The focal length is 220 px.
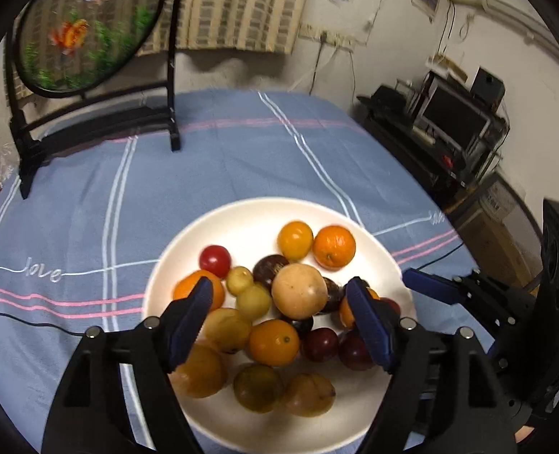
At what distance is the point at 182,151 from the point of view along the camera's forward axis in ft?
1.075

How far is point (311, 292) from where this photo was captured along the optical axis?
15.6 cm

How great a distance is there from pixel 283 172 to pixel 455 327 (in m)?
0.342

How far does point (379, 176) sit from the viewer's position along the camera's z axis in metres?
0.365

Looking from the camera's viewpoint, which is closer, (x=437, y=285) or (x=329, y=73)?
(x=437, y=285)

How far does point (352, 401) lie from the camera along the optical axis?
0.145m

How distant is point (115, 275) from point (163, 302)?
0.249ft

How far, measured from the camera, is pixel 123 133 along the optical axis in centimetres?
33.3

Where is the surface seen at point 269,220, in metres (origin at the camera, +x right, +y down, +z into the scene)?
(-0.011, -0.008, 0.242)

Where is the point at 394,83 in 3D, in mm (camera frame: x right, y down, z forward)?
(755, -926, 1072)

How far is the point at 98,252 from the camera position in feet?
0.613

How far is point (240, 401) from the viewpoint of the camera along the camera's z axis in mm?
120

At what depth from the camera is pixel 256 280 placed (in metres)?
0.195

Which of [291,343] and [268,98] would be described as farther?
[268,98]

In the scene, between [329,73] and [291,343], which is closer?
[291,343]

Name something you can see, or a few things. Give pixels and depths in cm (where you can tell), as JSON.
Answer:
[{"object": "yellow-green fruit", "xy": [253, 301], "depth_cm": 17.4}, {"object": "black stand", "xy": [105, 123], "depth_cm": 27.3}, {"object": "monitor", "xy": [455, 111]}, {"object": "white plate", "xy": [250, 222], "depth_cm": 23.5}, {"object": "large tan fruit", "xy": [299, 291], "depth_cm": 15.6}]

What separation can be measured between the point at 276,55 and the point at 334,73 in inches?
13.66
